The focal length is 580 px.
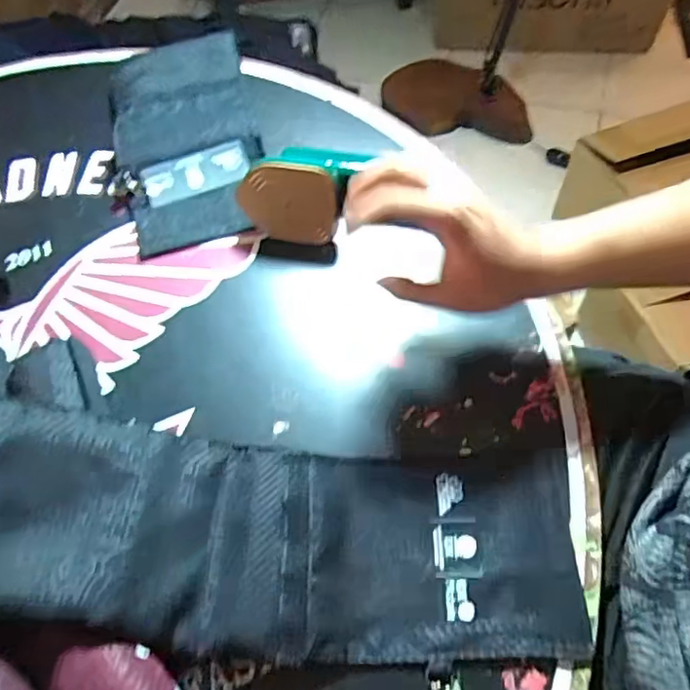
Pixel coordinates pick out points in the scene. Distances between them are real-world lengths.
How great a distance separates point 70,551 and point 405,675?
0.229m

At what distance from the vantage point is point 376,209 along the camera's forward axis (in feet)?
1.312

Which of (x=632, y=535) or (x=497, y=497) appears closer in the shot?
(x=632, y=535)

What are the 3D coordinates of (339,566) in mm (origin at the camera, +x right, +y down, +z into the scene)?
(-4, 155, 406)

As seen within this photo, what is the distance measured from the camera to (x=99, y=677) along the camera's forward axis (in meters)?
0.340

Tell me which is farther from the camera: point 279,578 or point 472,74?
point 472,74

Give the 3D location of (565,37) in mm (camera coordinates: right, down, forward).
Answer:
(534, -744, 1392)

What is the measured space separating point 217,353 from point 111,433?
0.417ft

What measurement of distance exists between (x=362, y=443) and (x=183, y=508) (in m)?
0.139

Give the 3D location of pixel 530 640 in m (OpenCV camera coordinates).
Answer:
(0.122, 0.194, 0.381)

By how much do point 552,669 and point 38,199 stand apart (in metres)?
0.629

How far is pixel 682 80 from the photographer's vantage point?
1.410 m

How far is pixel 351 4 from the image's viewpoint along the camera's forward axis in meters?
1.613

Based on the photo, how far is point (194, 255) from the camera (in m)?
0.563

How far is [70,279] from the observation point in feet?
1.831

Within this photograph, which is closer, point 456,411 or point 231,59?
point 456,411

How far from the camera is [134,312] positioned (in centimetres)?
53.6

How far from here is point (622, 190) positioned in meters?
0.967

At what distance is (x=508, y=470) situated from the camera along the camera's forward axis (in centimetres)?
43.8

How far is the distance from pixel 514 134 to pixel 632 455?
1.135 metres

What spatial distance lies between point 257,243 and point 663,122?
0.822 metres

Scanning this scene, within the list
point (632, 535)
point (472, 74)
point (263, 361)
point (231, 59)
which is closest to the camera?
point (632, 535)

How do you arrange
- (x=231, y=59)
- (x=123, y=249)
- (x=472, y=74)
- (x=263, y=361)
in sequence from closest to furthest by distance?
(x=263, y=361)
(x=123, y=249)
(x=231, y=59)
(x=472, y=74)
